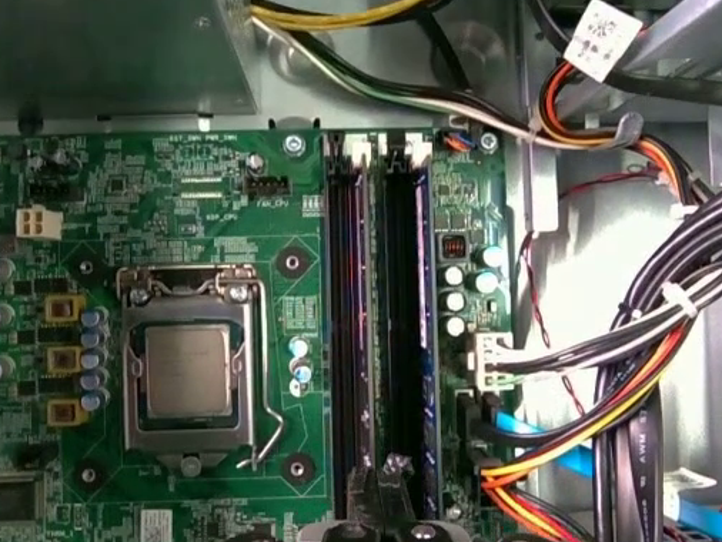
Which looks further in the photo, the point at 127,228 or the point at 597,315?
the point at 597,315

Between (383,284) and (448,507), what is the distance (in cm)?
8.2

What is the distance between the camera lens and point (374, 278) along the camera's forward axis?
0.682 feet

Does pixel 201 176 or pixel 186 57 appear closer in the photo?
pixel 186 57

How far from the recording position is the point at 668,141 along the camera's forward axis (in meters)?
0.215

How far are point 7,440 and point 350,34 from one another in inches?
7.87

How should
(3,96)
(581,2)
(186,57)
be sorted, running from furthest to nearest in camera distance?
(581,2) → (3,96) → (186,57)

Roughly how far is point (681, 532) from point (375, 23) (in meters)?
0.193

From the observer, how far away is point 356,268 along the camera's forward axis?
207 mm

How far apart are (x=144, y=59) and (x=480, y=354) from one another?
139mm

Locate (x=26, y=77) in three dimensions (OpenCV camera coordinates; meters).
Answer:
(-0.106, -0.061, 0.173)

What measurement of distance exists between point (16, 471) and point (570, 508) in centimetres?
20.9

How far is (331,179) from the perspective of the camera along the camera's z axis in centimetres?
20.8

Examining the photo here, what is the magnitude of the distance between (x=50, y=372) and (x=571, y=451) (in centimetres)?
18.0

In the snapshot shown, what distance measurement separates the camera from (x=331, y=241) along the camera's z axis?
0.682ft

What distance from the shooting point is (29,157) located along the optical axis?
0.665 ft

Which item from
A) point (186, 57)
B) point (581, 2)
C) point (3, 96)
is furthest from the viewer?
point (581, 2)

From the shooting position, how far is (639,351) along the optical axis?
165 mm

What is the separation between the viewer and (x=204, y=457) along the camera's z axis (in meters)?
0.200

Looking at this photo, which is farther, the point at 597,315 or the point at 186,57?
the point at 597,315

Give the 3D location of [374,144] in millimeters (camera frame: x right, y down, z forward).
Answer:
(5, -47, 210)

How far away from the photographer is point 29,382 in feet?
0.654

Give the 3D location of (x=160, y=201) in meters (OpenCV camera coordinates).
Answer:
(-0.074, -0.026, 0.206)
